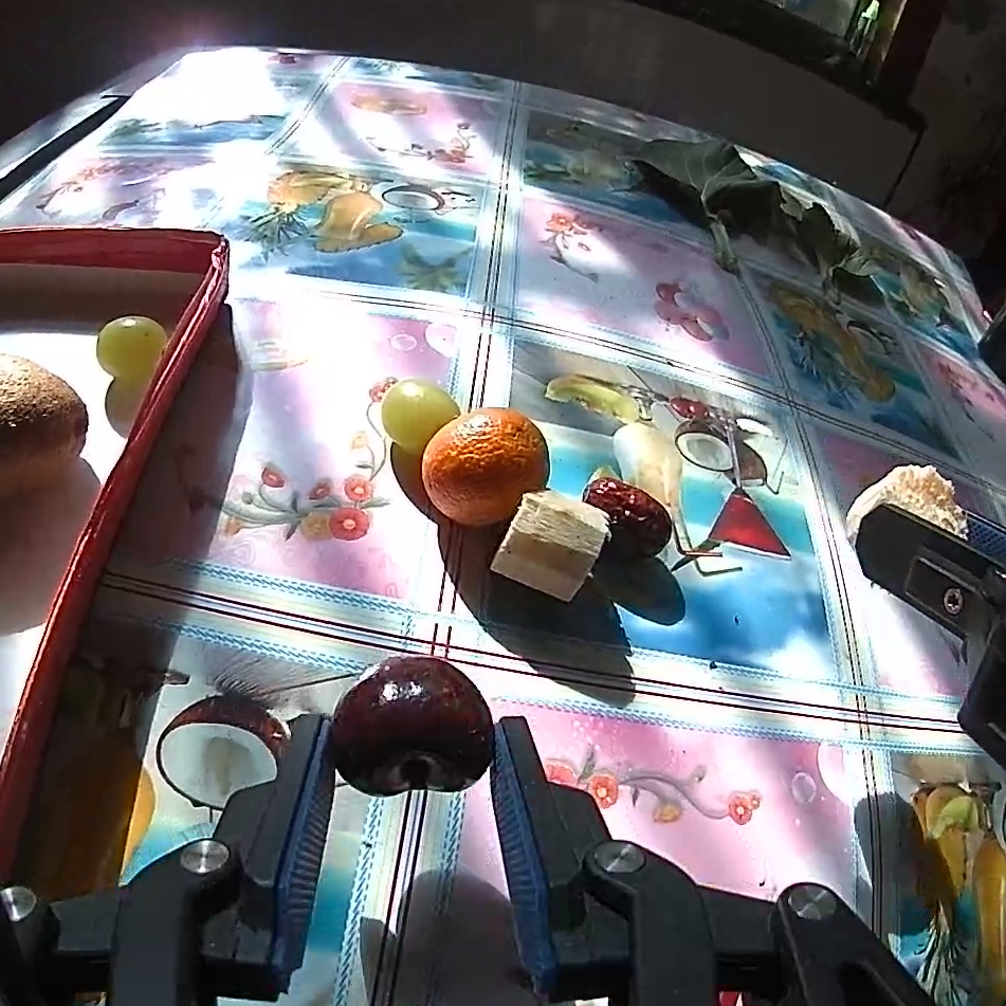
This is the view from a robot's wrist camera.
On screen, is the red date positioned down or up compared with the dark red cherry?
up
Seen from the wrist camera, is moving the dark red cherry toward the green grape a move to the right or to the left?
left
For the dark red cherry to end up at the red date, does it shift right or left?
right
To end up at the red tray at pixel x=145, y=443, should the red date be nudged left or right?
left
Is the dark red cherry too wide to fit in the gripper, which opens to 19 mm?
Yes.
